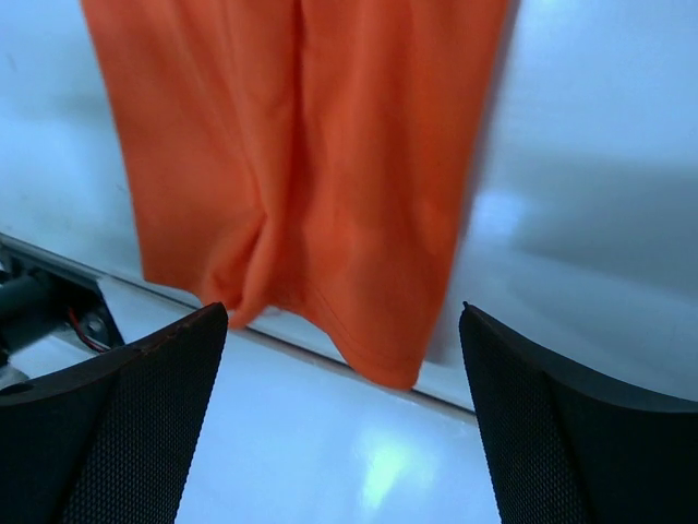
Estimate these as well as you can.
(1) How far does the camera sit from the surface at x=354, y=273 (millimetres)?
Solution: 191 mm
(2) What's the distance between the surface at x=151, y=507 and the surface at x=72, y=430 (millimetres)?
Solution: 39 mm
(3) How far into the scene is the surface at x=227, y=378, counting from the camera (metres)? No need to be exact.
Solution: 0.32 m
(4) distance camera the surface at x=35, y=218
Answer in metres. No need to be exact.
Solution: 0.39 m
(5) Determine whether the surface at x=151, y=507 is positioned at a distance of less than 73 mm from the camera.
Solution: No
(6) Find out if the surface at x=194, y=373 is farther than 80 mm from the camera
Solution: Yes
